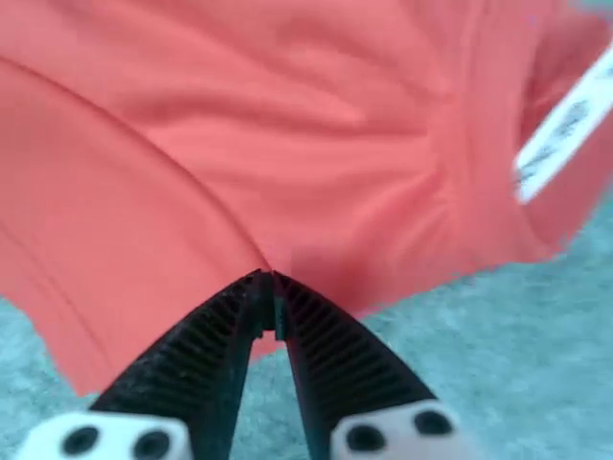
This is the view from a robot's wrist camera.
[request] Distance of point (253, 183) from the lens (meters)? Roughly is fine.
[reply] roughly 0.15 meters
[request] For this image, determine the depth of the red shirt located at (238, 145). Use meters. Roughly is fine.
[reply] roughly 0.14 meters
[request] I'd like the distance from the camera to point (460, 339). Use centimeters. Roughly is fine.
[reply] roughly 17 centimeters
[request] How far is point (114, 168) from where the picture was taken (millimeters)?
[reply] roughly 146 millimeters
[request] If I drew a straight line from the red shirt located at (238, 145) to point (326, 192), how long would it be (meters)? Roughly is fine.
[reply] roughly 0.03 meters
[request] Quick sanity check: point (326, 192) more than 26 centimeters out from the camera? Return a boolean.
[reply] false
